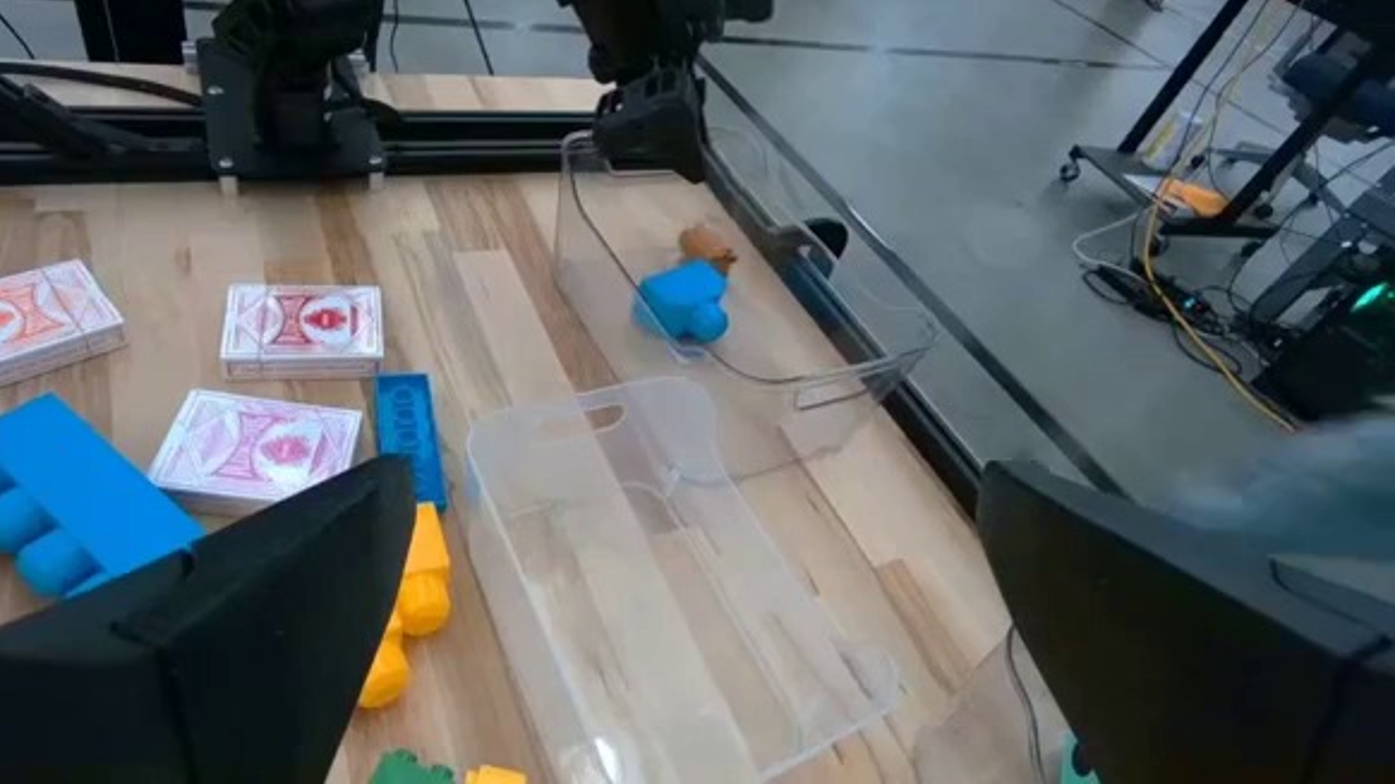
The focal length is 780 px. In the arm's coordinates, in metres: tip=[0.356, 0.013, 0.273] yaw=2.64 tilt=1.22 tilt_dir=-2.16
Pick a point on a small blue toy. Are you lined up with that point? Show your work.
Small blue toy: pixel (65, 507)
Where the gripper would land if lowered vertically: below the picture
Error right in the picture: about -0.215 m
Error up in the picture: about 0.148 m
Picture right, in the arm's axes = (cos(yaw), sin(yaw)) = (cos(2.64), sin(2.64)) = (-0.877, 0.481)
Picture up, in the arm's axes = (-sin(yaw), cos(yaw)) = (-0.481, -0.877)
Move = error right * picture right + error up * picture up = -0.215 * (-0.877, 0.481) + 0.148 * (-0.481, -0.877) = (0.117, -0.233) m
Target = tip + move = (0.356, 0.013) + (0.117, -0.233) = (0.473, -0.220) m
Distance to move = sqrt(0.117^2 + (-0.233)^2) = 0.261 m
Lined up (within 0.02 m)? 0.261 >= 0.02, so no
